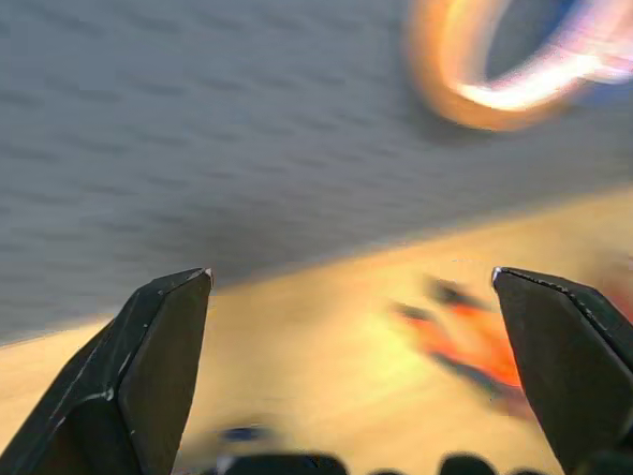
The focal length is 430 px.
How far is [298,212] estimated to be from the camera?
0.974 ft

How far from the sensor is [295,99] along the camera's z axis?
9.55 inches

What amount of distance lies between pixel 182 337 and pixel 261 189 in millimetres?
198

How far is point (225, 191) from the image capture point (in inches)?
10.43

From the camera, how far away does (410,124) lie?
28.5cm

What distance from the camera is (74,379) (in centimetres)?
6.3

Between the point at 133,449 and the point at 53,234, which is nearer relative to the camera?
the point at 133,449

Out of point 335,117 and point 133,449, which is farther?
point 335,117

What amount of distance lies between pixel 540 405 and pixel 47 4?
0.207 metres

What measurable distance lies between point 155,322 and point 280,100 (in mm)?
191

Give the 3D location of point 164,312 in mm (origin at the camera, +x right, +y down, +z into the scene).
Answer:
(-27, 14, 76)

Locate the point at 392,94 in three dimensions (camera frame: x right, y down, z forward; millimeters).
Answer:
(47, -88, 262)

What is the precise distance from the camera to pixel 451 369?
0.276 metres

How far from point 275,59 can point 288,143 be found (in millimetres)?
54

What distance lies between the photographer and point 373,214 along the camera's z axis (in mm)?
326

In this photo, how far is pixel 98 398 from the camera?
5.9 cm

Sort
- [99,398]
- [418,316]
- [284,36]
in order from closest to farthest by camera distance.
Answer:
[99,398]
[284,36]
[418,316]

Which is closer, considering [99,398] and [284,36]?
[99,398]

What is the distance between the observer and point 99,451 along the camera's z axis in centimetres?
6.1

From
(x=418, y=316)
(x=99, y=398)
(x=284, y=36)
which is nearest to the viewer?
(x=99, y=398)

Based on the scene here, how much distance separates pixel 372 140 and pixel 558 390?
8.93 inches

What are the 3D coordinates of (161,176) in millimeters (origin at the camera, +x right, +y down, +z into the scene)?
(-89, -35, 244)

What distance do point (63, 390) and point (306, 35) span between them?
203 millimetres
